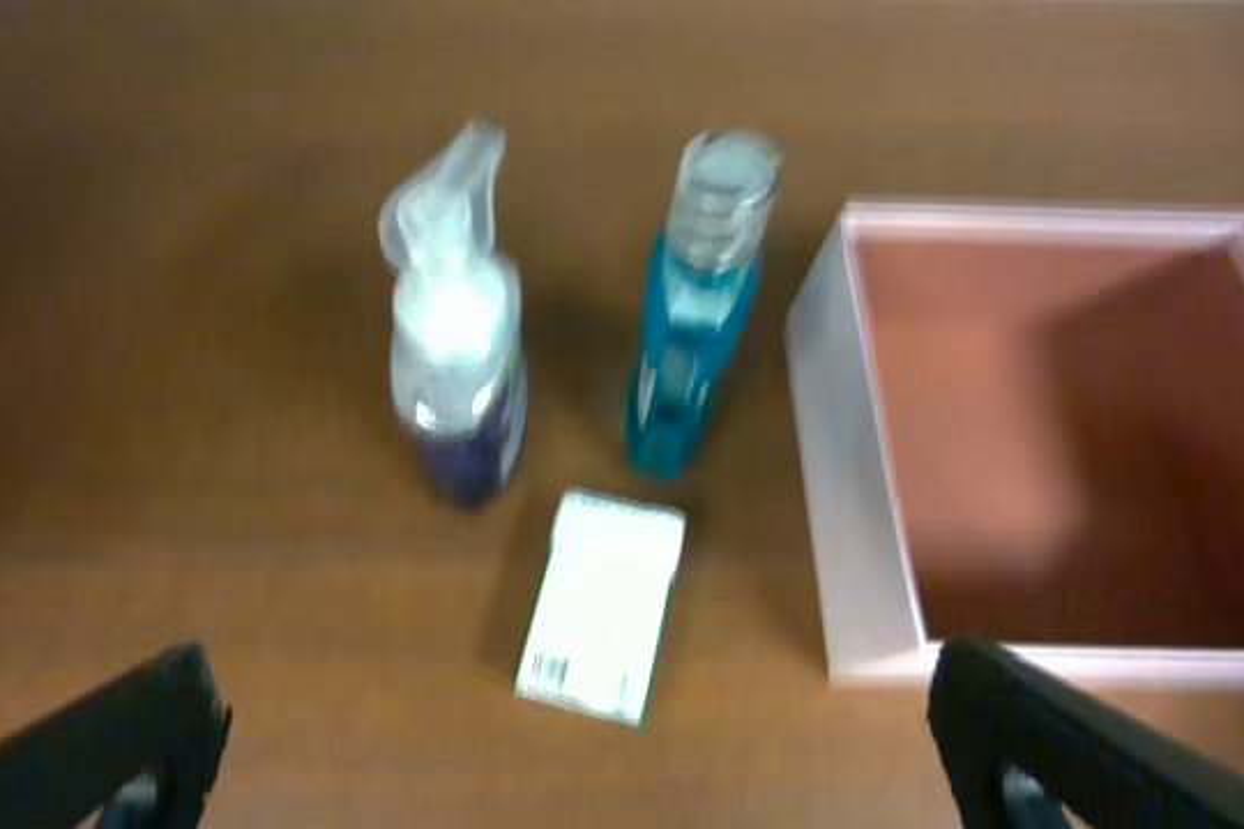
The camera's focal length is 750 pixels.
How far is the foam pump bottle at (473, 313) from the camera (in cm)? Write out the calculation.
True size ≈ 4.4 cm
Edge pixels: (393, 320), (520, 310)
Size in pixels = √((520 - 393)² + (320 - 310)²) = 127 px
Distance from the camera = focal length × true size / size in pixels = 750 × 4.4 / 127 = 26.0 cm
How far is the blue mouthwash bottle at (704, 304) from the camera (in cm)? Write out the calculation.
True size ≈ 3.6 cm
Edge pixels: (647, 294), (747, 312)
Size in pixels = √((747 - 647)² + (312 - 294)²) = 102 px
Distance from the camera = focal length × true size / size in pixels = 750 × 3.6 / 102 = 26.5 cm
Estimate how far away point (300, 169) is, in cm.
45.5
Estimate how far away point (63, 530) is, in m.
0.348
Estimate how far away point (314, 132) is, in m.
0.469
